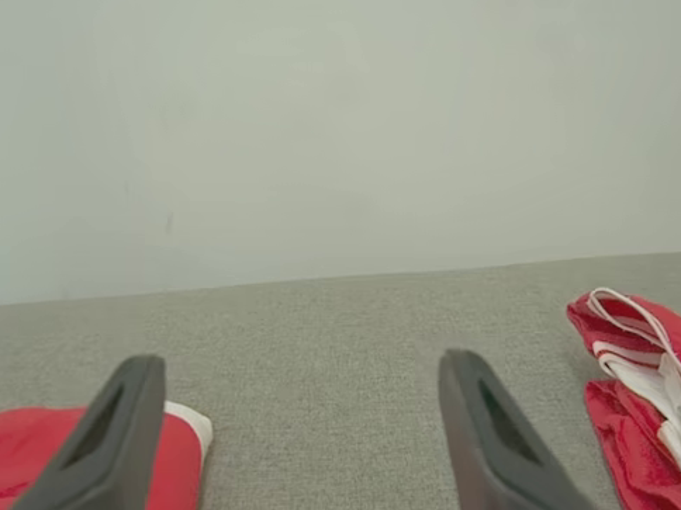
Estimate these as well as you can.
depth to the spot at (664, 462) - 10.4 in.
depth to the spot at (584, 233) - 27.0 in.
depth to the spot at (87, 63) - 24.7 in.
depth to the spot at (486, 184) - 26.3 in.
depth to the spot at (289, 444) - 11.9 in.
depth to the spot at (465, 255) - 27.2 in.
